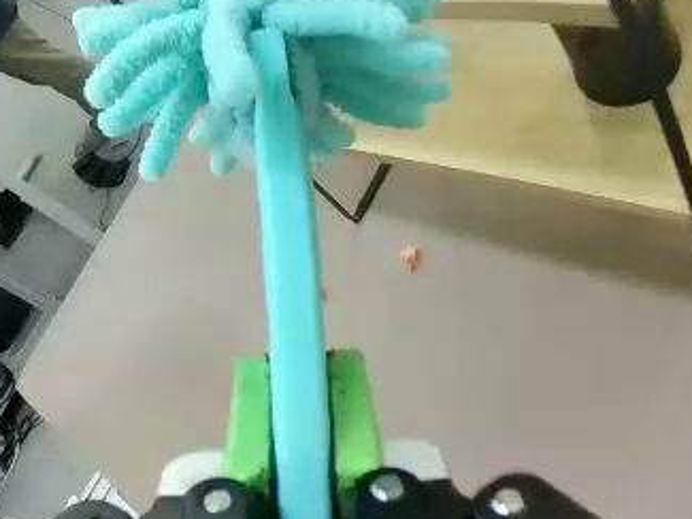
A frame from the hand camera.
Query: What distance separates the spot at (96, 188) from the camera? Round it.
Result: 272 centimetres from the camera.
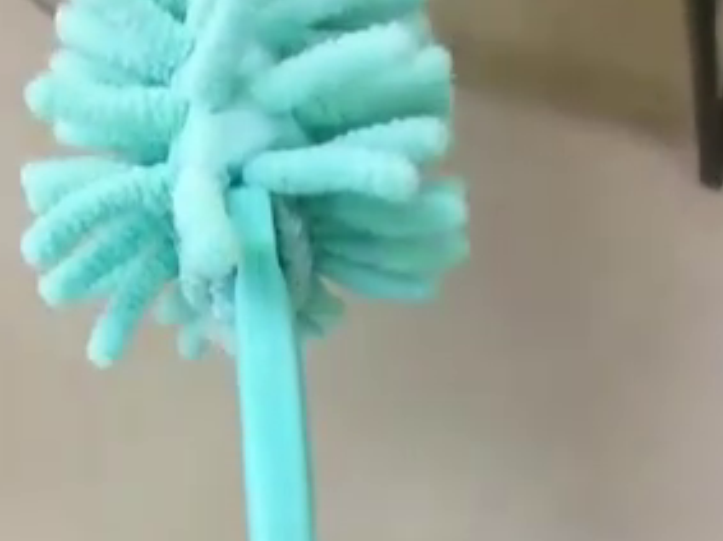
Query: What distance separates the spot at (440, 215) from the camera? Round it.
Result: 16 centimetres from the camera.
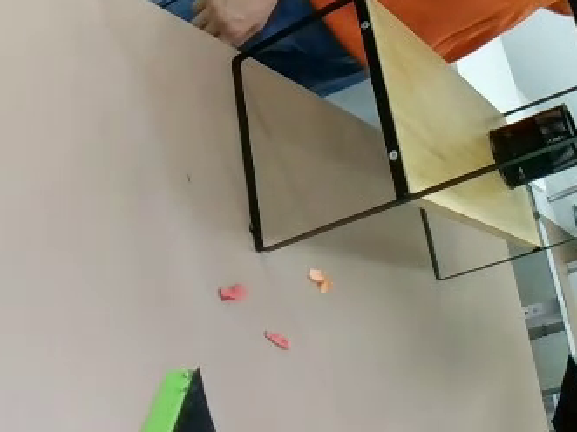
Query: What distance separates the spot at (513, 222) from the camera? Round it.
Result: 71 centimetres from the camera.
